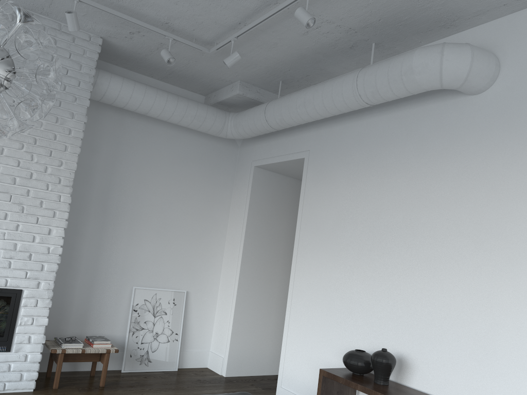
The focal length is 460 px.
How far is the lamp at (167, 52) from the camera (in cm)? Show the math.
Edges: (168, 37), (171, 65)
True size ≈ 24.3 cm
Size in the image = √((171 - 168)² + (65 - 37)²) = 28 px
Depth = focal length · true size / size in the image = 460 · 24.3 / 28 = 399.2 cm
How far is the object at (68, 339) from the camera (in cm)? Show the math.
Edges: (59, 339), (76, 337)
True size ≈ 15.8 cm
Size in the image = √((76 - 59)² + (339 - 337)²) = 17 px
Depth = focal length · true size / size in the image = 460 · 15.8 / 17 = 427.5 cm
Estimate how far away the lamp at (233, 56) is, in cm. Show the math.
Edges: (236, 39), (226, 65)
True size ≈ 23.4 cm
Size in the image = √((236 - 226)² + (65 - 39)²) = 28 px
Depth = focal length · true size / size in the image = 460 · 23.4 / 28 = 384.4 cm
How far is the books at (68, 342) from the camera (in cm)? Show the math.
Edges: (57, 342), (82, 342)
True size ≈ 23.4 cm
Size in the image = 82 - 57 = 25 px
Depth = focal length · true size / size in the image = 460 · 23.4 / 25 = 430.6 cm
